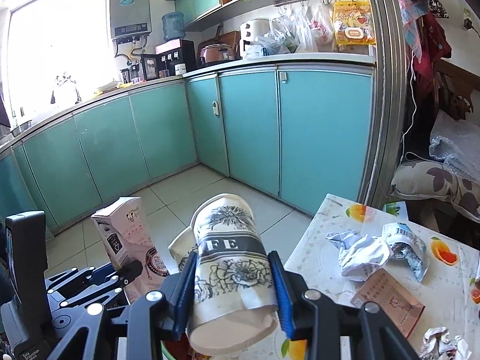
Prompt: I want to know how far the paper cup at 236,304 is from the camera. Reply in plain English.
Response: Along the camera's viewing axis, the paper cup at 236,304 is 0.079 m out.

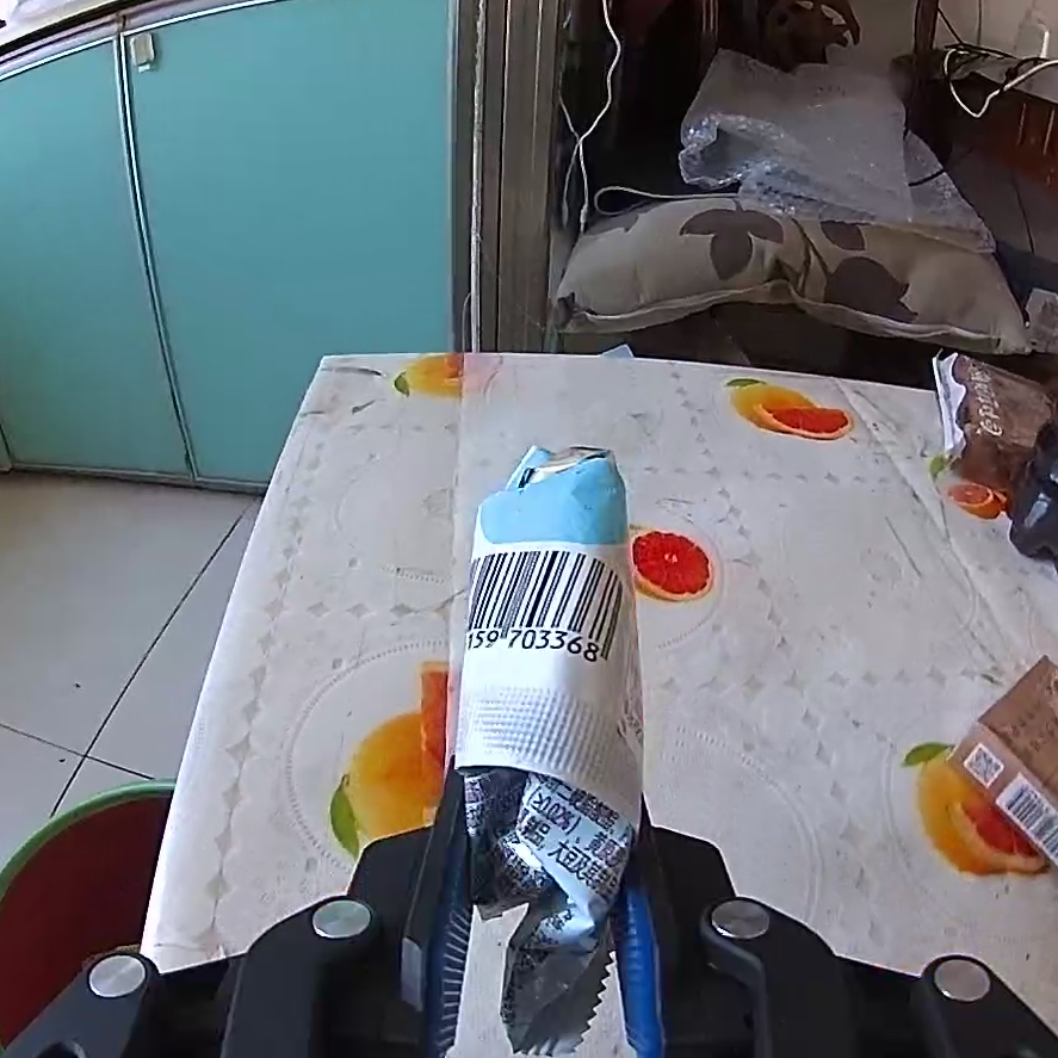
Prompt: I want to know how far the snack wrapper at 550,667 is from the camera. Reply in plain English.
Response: Along the camera's viewing axis, the snack wrapper at 550,667 is 0.091 m out.

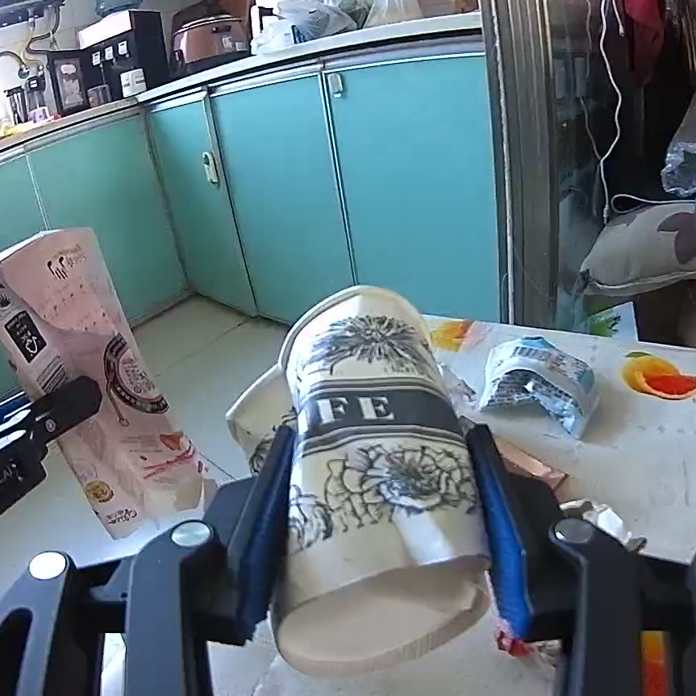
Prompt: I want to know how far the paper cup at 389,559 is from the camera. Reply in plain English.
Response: Along the camera's viewing axis, the paper cup at 389,559 is 0.080 m out.

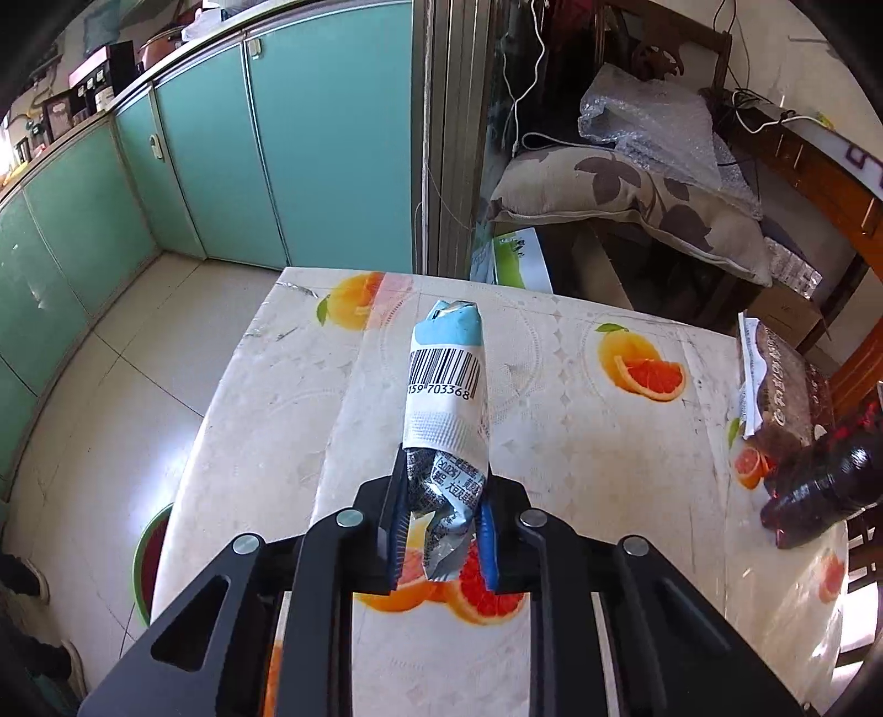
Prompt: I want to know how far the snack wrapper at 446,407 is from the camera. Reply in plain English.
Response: Along the camera's viewing axis, the snack wrapper at 446,407 is 0.090 m out.

